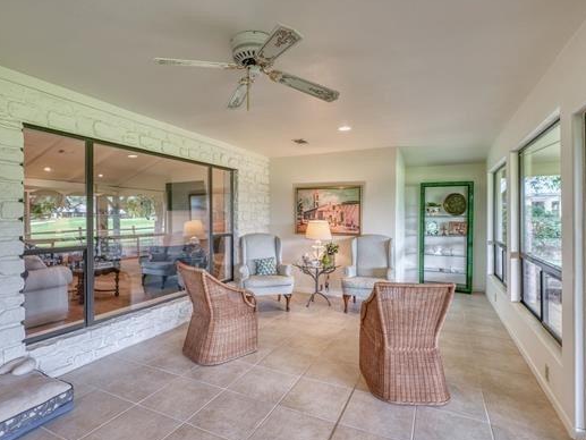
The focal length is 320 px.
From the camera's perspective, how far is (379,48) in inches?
81.8

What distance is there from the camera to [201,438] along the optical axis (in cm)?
201

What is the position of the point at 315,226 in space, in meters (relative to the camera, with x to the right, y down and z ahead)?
(0.34, 0.09, 4.99)

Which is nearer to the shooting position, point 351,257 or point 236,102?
point 236,102

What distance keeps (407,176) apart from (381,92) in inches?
156

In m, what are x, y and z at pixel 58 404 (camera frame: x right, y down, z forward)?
(-1.61, 1.26, 2.17)

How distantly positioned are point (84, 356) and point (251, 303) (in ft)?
5.21

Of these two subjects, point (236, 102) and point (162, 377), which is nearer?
point (236, 102)

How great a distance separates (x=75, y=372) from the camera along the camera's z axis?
9.17 ft

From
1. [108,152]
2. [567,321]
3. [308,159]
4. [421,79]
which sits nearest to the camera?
[567,321]

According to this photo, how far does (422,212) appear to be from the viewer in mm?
6113

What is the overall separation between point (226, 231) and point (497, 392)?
3.83 meters

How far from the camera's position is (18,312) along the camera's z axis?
8.00 ft

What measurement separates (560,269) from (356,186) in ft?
10.3

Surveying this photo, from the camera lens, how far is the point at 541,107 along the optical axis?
2.60 metres

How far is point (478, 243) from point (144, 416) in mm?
5911

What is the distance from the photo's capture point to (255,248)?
197 inches

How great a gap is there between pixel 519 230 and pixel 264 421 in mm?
3296

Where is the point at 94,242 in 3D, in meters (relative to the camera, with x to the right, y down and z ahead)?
(-1.95, 0.22, 3.11)

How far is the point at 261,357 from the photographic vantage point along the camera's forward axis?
3.13 m

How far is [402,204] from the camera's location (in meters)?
6.01

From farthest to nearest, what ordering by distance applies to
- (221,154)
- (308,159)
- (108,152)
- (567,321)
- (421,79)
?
(308,159) > (221,154) > (108,152) > (421,79) > (567,321)
